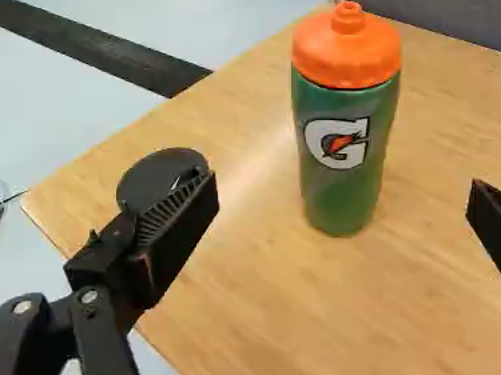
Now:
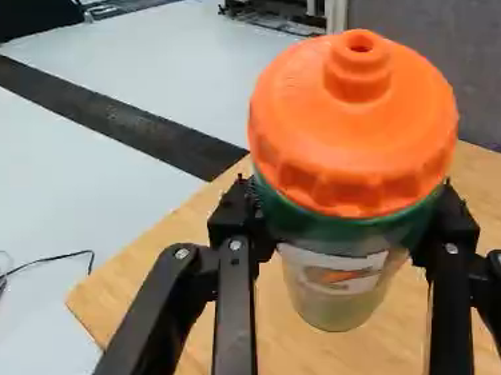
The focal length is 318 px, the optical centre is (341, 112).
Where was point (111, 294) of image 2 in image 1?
[76, 197]
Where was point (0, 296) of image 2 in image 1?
out of view
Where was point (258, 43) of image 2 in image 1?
out of view
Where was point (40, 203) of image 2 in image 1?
[35, 135]
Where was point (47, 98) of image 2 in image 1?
[33, 31]
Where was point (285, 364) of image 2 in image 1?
[280, 268]
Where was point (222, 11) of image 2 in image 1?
out of view
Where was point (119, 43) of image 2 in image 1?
out of view
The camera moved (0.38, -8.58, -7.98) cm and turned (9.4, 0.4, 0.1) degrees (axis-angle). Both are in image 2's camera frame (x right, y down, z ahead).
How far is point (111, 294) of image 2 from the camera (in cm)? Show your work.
Same point in image 1: (76, 197)
Lens distortion: small
With the camera's turn undone = (76, 197) rotated by (-9.4, -0.4, -0.1) degrees = (56, 257)
Disparity in x = 56 - 111 = -55 px
Pixels from centre = 56 - 341 = -285 px
Depth = (focal length × move right - pixels from centre × move ahead) / disparity = (318 × 0.38 - (-285) × (-7.98)) / (-55) = (120.84 - 2274.3) / (-55) = -2153.46 / (-55) = 39.2 cm
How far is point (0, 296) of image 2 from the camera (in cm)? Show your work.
Same point in image 1: out of view, so can't triangulate
Estimated depth ≈ 106.3 cm
